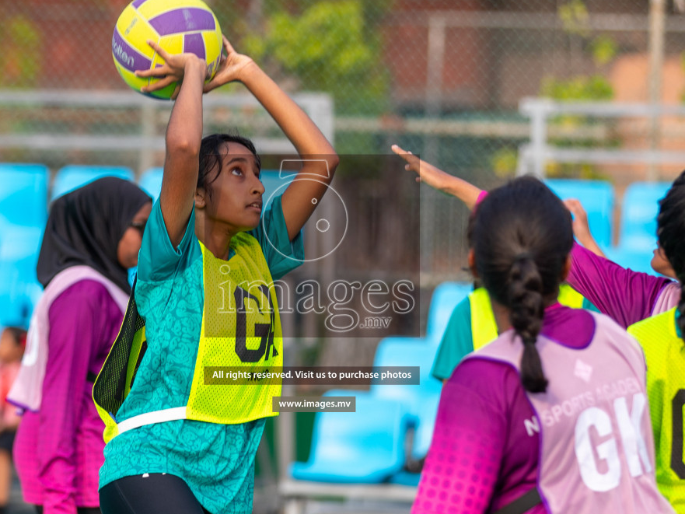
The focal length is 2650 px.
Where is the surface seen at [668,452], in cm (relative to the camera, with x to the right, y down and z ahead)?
(67, 40, 548)

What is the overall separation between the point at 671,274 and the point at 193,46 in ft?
5.97

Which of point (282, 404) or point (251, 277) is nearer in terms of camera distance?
point (251, 277)

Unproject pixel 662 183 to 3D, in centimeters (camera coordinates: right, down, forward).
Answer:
(241, -55, 2000)

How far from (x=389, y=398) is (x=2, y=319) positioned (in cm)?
351

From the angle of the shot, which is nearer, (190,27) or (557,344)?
(557,344)

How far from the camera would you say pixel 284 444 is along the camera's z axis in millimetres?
17688

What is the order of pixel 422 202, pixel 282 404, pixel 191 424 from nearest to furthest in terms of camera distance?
pixel 191 424 → pixel 282 404 → pixel 422 202

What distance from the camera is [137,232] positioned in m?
8.64

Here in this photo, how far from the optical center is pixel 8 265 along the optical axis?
19239 millimetres

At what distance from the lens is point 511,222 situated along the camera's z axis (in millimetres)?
5126

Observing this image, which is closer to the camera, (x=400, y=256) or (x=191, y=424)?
(x=191, y=424)

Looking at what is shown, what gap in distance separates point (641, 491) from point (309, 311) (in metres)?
14.9

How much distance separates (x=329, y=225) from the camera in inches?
797

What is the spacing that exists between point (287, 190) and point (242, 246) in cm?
29

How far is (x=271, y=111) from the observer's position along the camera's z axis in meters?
7.09

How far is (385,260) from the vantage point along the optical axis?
84.4 ft

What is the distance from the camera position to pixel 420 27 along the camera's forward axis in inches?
1427

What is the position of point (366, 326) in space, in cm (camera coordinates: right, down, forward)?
(19, 56, 2117)

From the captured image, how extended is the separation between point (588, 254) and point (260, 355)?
88cm

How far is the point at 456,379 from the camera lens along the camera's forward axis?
4.99m

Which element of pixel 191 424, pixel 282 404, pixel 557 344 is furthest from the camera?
pixel 282 404

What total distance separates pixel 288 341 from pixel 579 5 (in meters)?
6.67
